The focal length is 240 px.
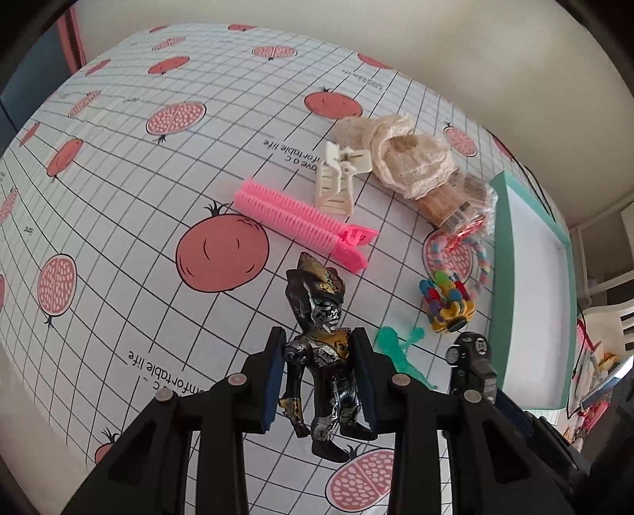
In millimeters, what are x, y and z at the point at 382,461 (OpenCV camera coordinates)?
(61, 183, 167)

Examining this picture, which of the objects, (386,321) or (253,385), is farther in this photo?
(386,321)

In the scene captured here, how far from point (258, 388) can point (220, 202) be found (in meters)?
0.153

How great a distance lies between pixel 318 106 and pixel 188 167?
0.591 ft

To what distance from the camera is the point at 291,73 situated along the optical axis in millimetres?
258

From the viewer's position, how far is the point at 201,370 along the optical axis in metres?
0.142

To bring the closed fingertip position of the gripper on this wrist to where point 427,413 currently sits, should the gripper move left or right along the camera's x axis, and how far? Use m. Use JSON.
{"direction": "right", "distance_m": 0.031}

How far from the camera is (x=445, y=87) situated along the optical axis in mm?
294

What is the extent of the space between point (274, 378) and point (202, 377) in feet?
0.312

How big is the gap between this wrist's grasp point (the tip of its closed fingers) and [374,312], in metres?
0.087

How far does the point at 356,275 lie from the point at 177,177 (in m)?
0.173

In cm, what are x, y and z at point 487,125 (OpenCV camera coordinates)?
(31.5, -26.0, 30.9)

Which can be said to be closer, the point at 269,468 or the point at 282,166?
the point at 269,468

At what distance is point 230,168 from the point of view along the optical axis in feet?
0.613

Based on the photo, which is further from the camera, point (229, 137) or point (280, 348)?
point (229, 137)

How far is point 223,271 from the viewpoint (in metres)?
0.168

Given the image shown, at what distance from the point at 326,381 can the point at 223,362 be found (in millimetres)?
86

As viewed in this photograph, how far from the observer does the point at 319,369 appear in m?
0.102

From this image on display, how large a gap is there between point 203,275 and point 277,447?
5.47 inches

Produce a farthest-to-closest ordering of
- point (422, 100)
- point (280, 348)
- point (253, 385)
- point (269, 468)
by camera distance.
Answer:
point (422, 100) → point (269, 468) → point (280, 348) → point (253, 385)

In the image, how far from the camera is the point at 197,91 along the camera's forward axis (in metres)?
0.191

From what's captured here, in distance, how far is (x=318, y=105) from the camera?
255 mm

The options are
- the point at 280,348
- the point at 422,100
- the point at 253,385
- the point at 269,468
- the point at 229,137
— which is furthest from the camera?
the point at 422,100

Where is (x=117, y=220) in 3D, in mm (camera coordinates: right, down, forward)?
(-157, -36, 140)

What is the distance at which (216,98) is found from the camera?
0.649ft

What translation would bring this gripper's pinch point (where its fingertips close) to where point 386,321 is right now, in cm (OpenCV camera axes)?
(6.1, 1.4, 7.4)

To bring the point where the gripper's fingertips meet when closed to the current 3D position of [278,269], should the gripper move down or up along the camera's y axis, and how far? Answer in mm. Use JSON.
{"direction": "up", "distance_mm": 32}
